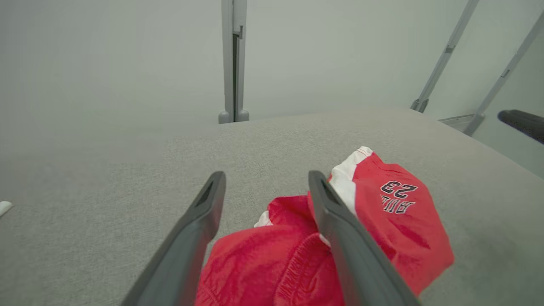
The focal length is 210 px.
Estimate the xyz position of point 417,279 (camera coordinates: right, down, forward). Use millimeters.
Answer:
(123, 100, 170)

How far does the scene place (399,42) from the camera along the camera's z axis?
2.739 feet

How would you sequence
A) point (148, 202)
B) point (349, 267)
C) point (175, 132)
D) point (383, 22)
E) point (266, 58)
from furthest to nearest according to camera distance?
point (383, 22), point (266, 58), point (175, 132), point (148, 202), point (349, 267)

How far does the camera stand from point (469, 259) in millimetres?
232

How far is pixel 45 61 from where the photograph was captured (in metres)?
0.471

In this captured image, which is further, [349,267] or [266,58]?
[266,58]

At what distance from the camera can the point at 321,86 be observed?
83.0 centimetres

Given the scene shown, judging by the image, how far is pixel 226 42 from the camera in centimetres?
61.1

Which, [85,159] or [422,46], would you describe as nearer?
[85,159]

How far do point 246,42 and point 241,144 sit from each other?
0.427 meters

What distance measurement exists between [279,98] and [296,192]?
588 mm

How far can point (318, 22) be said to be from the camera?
668 millimetres

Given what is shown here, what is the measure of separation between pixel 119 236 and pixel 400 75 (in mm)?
1161

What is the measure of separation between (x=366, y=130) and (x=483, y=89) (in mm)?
1397

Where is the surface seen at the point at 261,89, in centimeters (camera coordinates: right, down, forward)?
(-3.9, -25.7, 74.2)

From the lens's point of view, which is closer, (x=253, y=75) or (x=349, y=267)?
(x=349, y=267)

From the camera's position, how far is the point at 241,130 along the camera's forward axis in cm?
41.0

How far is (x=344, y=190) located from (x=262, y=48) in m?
0.609

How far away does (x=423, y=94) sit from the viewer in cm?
107.5

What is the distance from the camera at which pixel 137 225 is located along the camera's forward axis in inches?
8.63

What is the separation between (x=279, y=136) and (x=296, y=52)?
45.5cm

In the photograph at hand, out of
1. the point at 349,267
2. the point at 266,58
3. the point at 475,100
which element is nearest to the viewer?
the point at 349,267

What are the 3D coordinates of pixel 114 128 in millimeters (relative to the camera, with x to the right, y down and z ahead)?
(-487, -99, 630)
